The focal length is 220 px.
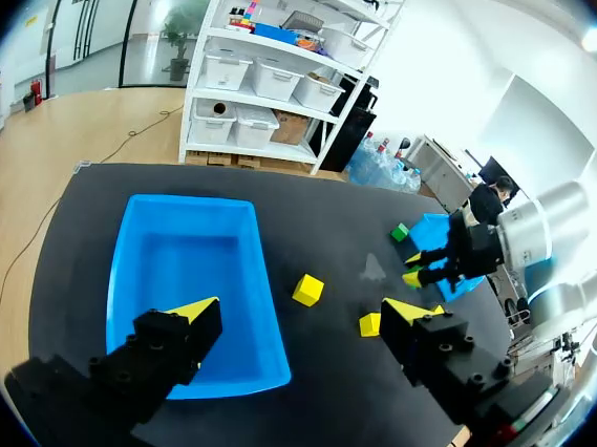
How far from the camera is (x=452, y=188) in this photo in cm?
251.6

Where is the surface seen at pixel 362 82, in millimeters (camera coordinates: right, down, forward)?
(456, -1006, 1298)

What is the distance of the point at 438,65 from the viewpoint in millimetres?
1732

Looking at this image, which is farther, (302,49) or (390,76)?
(390,76)

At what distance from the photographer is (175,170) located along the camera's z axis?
14.36 inches

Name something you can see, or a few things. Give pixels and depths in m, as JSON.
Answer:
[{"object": "bin", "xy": [190, 280], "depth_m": 0.257}]

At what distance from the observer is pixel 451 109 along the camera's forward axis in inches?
88.61

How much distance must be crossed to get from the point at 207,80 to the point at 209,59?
148 mm

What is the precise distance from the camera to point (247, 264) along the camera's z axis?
0.905ft

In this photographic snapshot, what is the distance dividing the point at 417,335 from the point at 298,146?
188.1 centimetres

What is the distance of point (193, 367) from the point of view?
0.230 ft

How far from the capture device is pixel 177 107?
183.1 cm

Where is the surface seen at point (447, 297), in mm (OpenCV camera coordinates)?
(354, 178, 418)

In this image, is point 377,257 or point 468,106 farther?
point 468,106

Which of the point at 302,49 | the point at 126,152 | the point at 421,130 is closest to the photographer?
the point at 302,49

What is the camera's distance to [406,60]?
167.7 centimetres

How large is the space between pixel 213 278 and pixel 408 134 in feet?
9.692

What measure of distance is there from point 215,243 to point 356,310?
242mm
